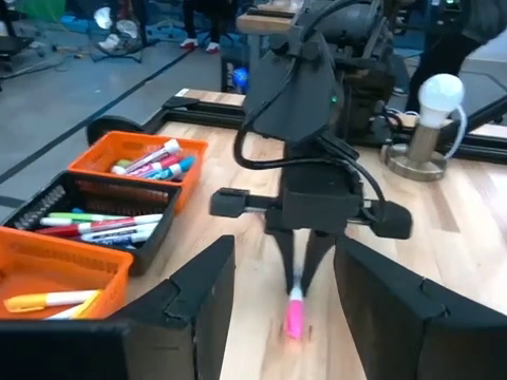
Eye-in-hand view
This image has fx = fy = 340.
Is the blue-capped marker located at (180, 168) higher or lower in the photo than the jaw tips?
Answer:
higher
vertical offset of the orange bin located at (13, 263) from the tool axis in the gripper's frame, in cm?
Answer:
down 13
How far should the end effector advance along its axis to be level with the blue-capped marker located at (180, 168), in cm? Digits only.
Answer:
35
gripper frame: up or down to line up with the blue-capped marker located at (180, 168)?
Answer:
down
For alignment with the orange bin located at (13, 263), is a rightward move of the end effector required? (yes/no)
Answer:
no
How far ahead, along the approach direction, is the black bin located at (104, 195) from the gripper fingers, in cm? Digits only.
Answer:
30
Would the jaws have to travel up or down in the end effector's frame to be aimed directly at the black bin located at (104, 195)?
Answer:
down
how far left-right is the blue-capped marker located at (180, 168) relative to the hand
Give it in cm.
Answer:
left 11
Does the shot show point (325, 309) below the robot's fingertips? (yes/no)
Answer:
yes
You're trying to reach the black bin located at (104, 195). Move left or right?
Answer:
left
